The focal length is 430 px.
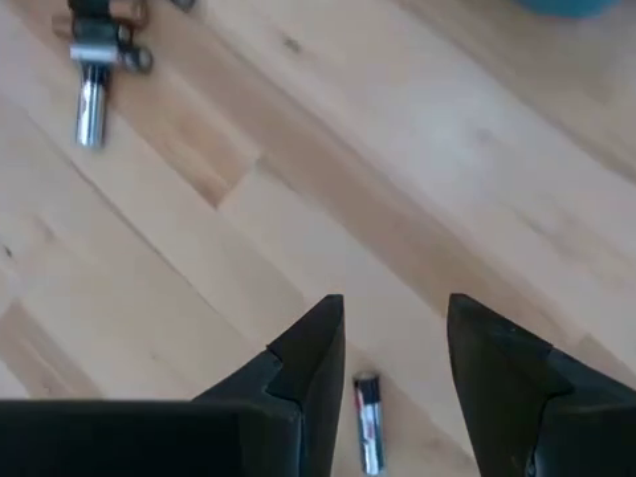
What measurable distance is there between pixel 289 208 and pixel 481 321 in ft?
0.56

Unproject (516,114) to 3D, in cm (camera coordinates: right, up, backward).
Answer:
(10.2, 6.4, -21.3)

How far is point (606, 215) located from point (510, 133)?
0.203 feet

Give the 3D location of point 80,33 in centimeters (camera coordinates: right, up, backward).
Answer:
(-14.6, 12.6, -27.6)

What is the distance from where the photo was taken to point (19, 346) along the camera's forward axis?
0.30m

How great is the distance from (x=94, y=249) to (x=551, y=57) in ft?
0.94

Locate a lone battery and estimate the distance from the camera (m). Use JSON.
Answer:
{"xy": [367, 418], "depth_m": 0.221}

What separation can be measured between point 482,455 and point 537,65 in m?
0.20

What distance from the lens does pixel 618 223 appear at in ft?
0.65

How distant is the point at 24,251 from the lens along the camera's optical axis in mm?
298

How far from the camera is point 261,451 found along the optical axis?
1.78 inches

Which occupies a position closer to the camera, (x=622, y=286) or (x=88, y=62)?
(x=622, y=286)

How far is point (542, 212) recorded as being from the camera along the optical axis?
20.7 centimetres

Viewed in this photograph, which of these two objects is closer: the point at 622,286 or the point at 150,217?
the point at 622,286

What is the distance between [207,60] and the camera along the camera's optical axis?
26.4 centimetres

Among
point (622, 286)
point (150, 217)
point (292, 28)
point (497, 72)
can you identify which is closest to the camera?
point (622, 286)

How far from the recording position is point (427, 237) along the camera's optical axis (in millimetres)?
223

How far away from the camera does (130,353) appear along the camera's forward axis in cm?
27.2
